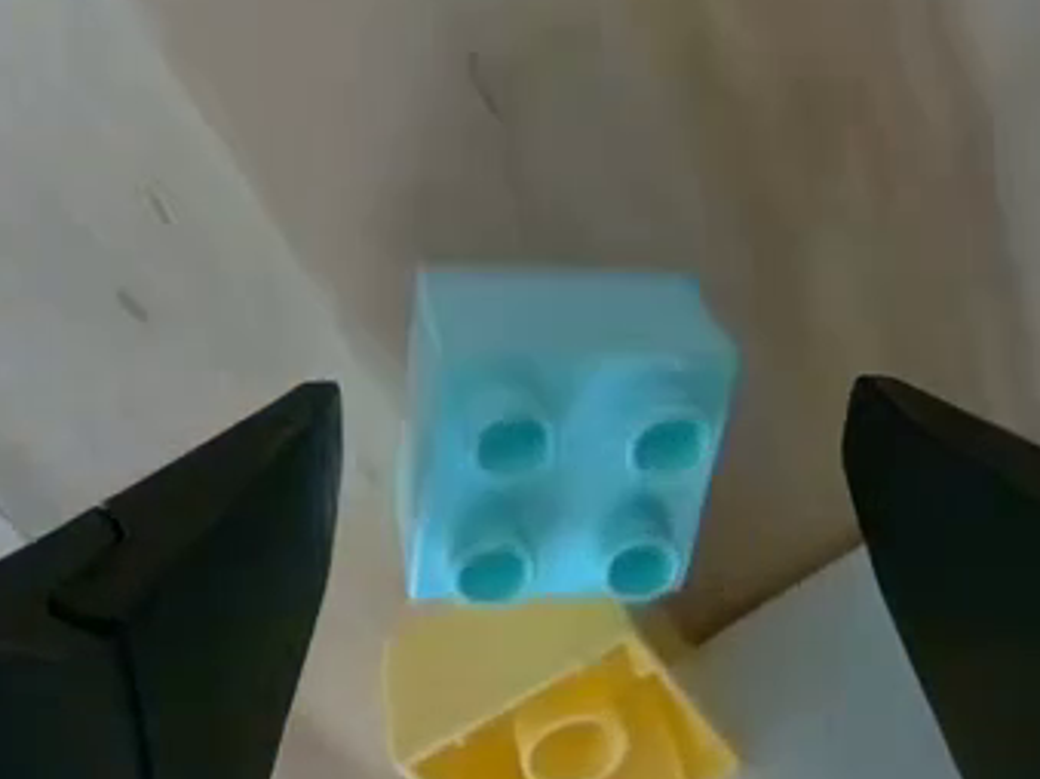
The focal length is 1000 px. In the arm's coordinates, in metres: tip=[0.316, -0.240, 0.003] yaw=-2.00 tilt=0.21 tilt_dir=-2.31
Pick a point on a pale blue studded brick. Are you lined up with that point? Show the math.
Pale blue studded brick: at (569, 360)
Going straight down, the gripper lands at: (603, 418)
Gap right in the picture ≈ -0.006 m
Gap up in the picture ≈ 0.013 m
Picture right, in the arm's axes = (cos(yaw), sin(yaw)) = (cos(-2.00), sin(-2.00)) = (-0.416, -0.909)
Picture up, in the arm's axes = (-sin(yaw), cos(yaw)) = (0.909, -0.416)
Move = gap right × picture right + gap up × picture up = -0.006 × (-0.416, -0.909) + 0.013 × (0.909, -0.416) = (0.014, 0.000) m
Target = tip + move = (0.316, -0.240) + (0.014, 0.000) = (0.330, -0.240) m
Distance to move = √(0.014² + 0.000²) = 0.014 m
Lined up (within 0.02 m)? 0.014 < 0.02, so yes
